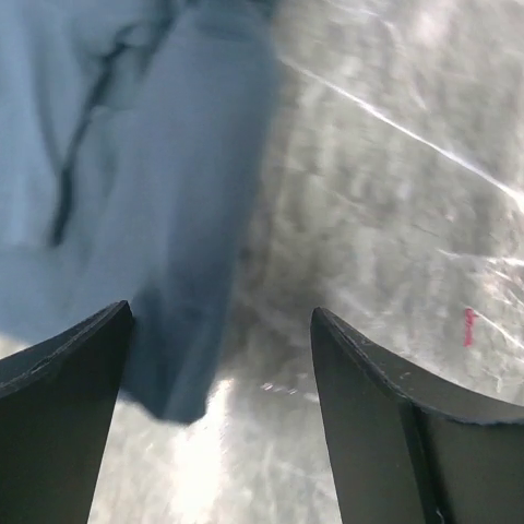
The side of the gripper that the cloth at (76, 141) is on is the left.
Along the tool axis, the cloth sits beyond the tool tip by 3.8 in.
